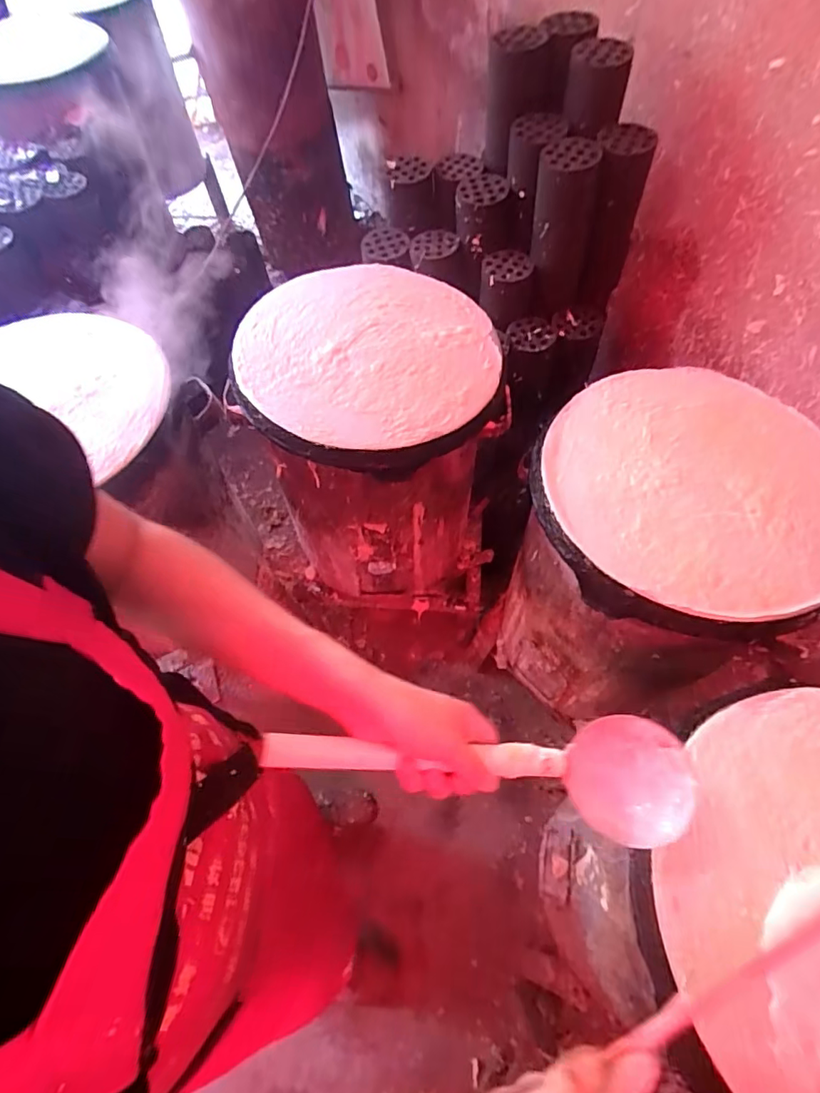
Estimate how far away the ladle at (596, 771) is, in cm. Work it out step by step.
Edge pixels: (264, 735), (687, 828)
Actual span ≈ 31.5 cm
Span in pixels = √((687 - 264)² + (828 - 735)²) = 433 px
Focal length ≈ 530 px
Distance = focal length × actual span / span in pixels = 530 × 31.5 / 433 = 38.6 cm
